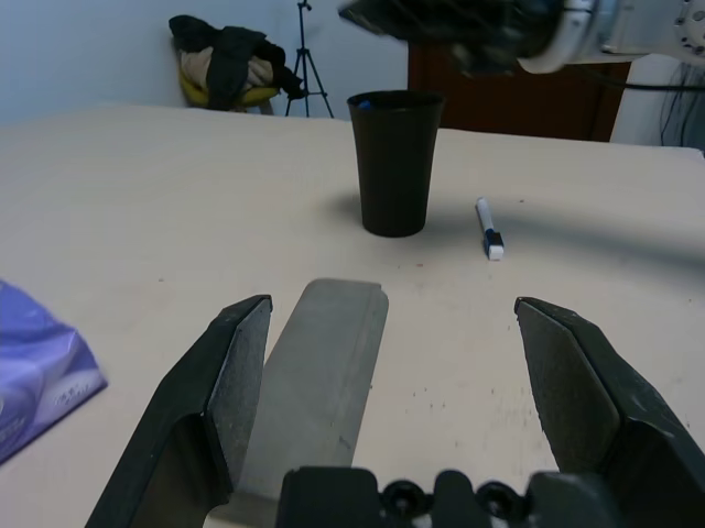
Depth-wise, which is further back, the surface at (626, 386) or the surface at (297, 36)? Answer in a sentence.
In terms of distance to the camera, between the surface at (626, 386) and the surface at (297, 36) the larger belongs to the surface at (297, 36).

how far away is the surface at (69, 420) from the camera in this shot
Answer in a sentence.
The distance between the camera and the surface at (69, 420) comes out to 233 mm.

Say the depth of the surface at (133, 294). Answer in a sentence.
Measured from the camera, the surface at (133, 294) is 335 mm away.

